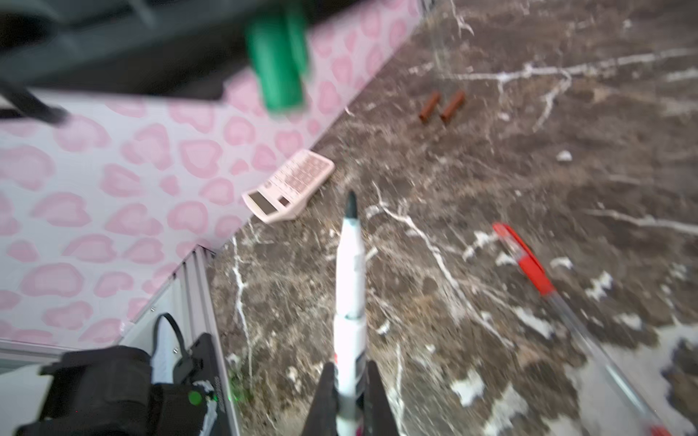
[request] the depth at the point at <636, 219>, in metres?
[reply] about 0.183 metres
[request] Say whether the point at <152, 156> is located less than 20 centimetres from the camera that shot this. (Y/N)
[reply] N
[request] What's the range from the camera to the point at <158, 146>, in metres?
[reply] about 0.426 metres
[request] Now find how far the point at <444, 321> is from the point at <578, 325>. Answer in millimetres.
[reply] about 90 millimetres
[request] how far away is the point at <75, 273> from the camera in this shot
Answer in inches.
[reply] about 17.0 inches
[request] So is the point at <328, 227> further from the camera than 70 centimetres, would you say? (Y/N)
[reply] N
